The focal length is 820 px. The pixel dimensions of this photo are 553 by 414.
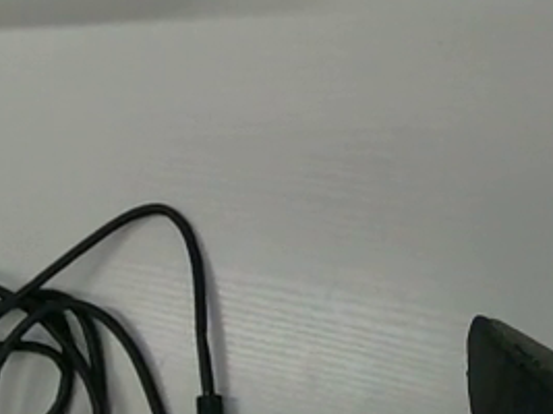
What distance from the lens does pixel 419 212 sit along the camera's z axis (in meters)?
0.32

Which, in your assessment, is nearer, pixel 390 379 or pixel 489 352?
pixel 489 352

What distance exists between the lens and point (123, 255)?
371 mm

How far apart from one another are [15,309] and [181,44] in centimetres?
14.8

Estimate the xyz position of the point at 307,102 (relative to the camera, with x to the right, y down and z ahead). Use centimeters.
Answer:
(1.3, -4.5, 35.3)

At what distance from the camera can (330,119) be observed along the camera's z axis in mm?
347

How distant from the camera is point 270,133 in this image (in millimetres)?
357

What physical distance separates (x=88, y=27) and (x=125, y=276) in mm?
133

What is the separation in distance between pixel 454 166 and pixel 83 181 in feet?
0.57

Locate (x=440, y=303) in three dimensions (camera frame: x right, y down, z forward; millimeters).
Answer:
(61, 36, 309)

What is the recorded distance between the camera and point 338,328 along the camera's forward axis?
0.32 m

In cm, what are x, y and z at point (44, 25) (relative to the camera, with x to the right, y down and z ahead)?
(-12.1, -9.4, 42.6)

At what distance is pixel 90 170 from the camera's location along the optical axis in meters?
0.39

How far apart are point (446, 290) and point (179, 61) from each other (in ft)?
0.55

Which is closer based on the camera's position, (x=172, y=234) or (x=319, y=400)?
(x=319, y=400)

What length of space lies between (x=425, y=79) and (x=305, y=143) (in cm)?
5.6

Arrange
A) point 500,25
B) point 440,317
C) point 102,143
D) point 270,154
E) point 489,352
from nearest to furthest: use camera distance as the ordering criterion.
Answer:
point 489,352 < point 440,317 < point 500,25 < point 270,154 < point 102,143

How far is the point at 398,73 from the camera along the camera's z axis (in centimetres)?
34.0

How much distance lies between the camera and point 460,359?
0.30 metres

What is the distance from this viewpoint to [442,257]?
0.31 meters

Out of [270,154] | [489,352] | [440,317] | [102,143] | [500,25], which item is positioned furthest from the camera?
[102,143]

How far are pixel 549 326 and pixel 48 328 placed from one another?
212mm

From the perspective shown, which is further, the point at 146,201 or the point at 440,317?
the point at 146,201
